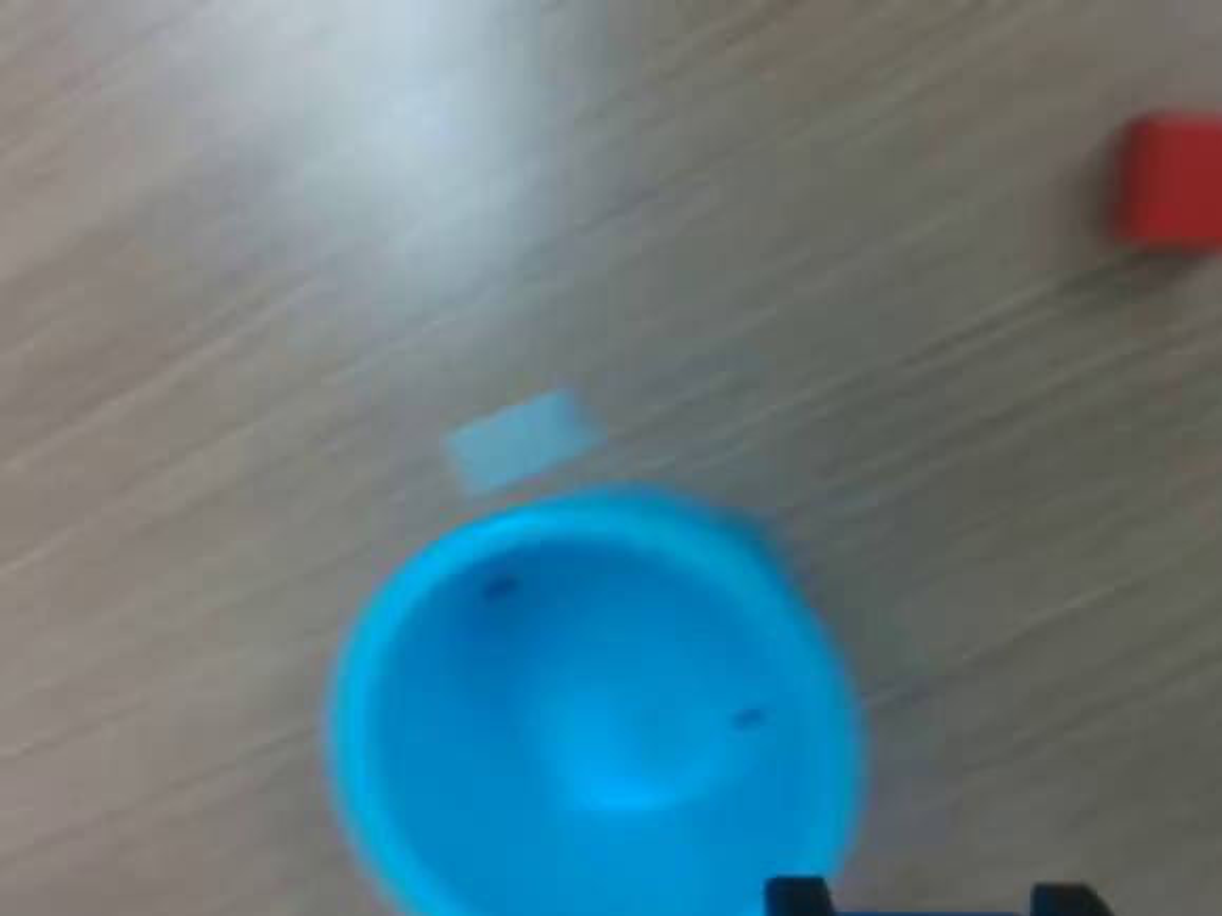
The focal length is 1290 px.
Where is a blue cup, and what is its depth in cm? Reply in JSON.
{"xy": [594, 718], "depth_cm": 31.8}
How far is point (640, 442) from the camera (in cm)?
30.8
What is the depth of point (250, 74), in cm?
29.8
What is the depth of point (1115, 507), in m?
0.303
